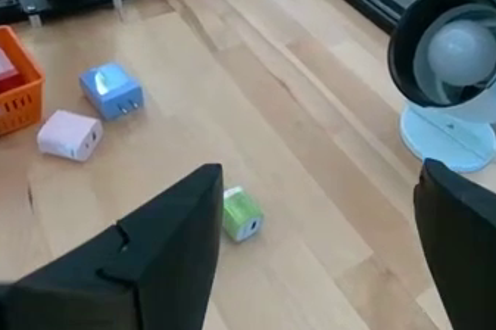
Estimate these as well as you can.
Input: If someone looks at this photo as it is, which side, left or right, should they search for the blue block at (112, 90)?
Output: left
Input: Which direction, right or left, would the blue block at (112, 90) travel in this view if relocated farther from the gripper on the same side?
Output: left
